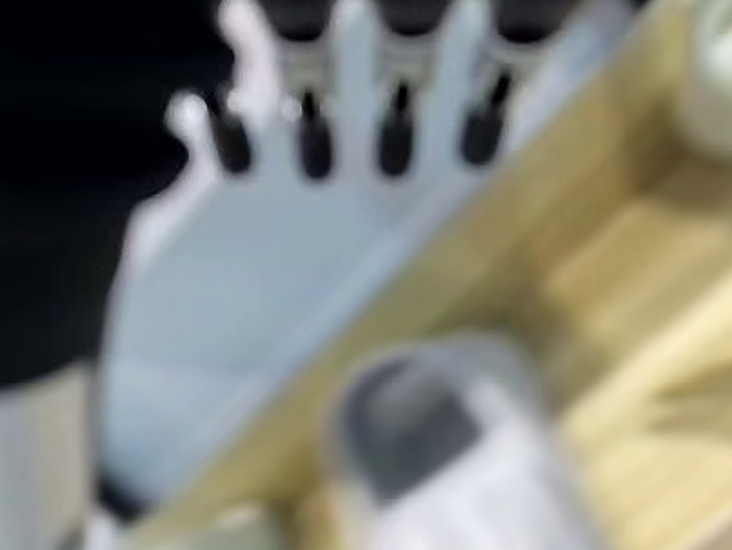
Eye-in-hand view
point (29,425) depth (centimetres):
10.6
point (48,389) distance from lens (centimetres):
10.4
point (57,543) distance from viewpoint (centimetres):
12.8
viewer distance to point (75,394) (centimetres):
10.9
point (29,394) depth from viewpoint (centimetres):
10.2
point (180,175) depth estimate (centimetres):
9.1
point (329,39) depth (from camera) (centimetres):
12.7
